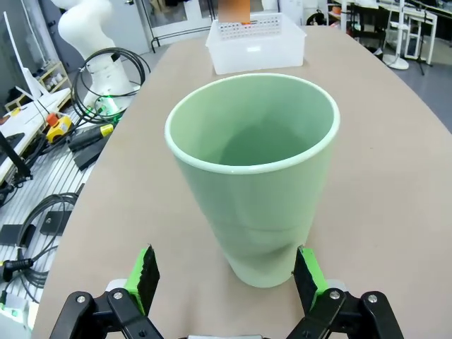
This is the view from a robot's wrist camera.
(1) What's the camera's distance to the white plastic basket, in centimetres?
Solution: 45.2 cm.
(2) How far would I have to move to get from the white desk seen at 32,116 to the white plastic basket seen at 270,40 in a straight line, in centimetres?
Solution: 99.4 cm.
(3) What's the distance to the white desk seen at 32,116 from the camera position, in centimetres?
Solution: 84.7 cm.
